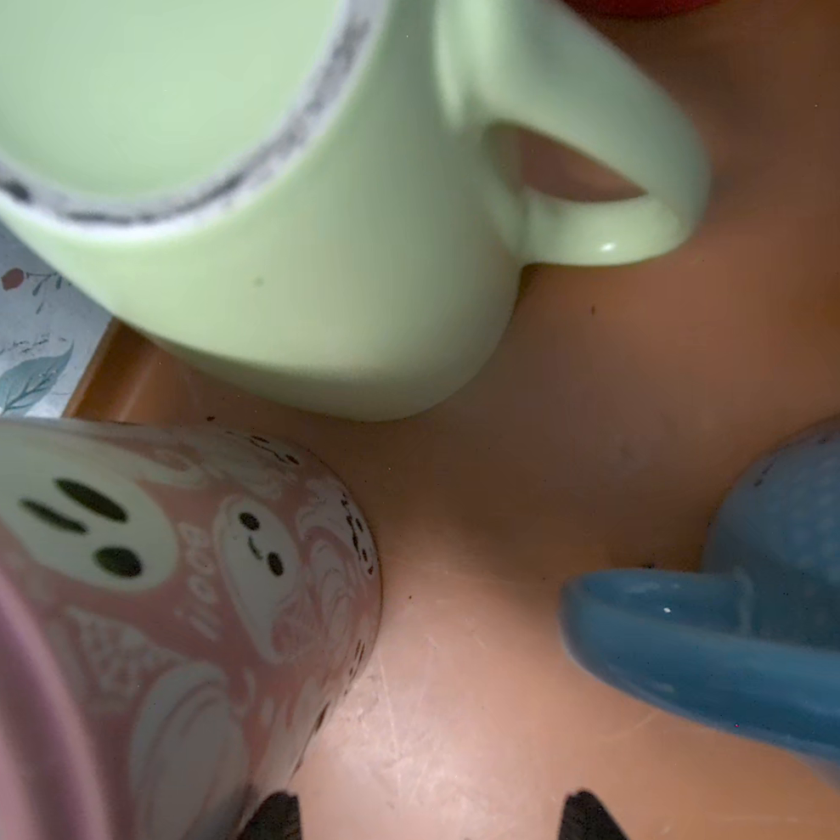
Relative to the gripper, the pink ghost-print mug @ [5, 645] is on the left.
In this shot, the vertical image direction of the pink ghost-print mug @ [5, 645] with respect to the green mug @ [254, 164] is down.
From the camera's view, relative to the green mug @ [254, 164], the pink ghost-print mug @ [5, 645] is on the left.
